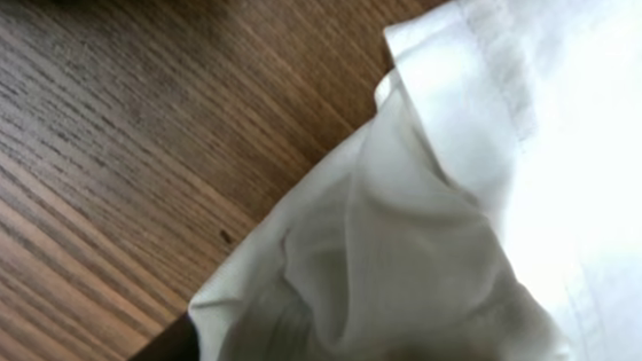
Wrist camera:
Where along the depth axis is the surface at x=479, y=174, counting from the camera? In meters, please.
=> Approx. 0.090 m
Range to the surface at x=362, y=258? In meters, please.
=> Approx. 0.085 m
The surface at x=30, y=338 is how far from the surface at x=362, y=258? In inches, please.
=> Approx. 3.8 in
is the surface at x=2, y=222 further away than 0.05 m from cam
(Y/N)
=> Y
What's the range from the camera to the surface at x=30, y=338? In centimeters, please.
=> Approx. 10.2 cm
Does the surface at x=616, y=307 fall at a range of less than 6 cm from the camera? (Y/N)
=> N
